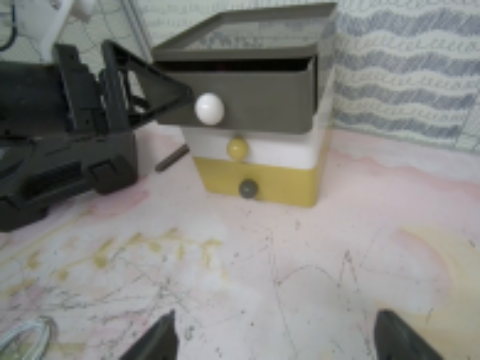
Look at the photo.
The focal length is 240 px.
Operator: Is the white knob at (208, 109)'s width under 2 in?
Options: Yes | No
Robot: Yes
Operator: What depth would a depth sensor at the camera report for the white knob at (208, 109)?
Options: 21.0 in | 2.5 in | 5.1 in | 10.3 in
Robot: 10.3 in
